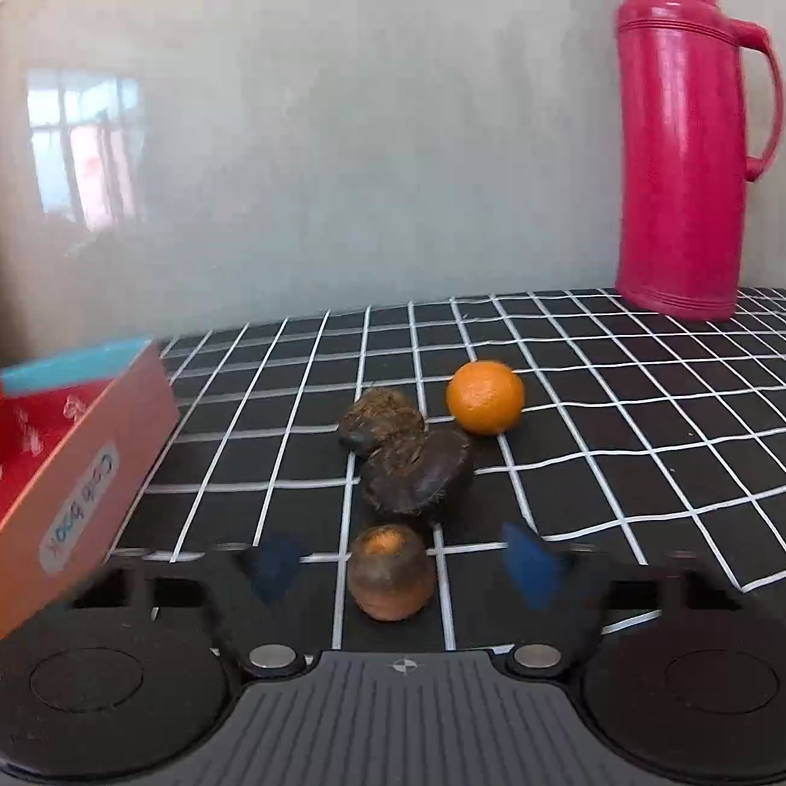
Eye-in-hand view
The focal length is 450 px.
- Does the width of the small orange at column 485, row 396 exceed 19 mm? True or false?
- True.
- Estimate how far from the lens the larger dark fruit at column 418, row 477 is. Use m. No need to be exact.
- 0.18 m.
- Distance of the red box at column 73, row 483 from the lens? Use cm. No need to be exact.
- 16 cm.
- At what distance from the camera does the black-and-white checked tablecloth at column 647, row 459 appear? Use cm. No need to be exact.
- 21 cm.
